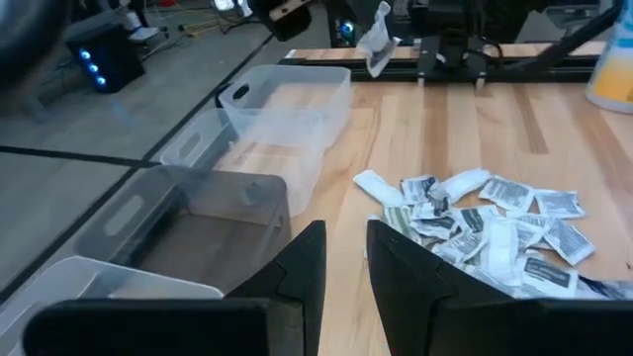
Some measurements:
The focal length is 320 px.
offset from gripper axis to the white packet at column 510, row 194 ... 22.9cm right, 9.6cm down
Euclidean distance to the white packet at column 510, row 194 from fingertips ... 36.8cm
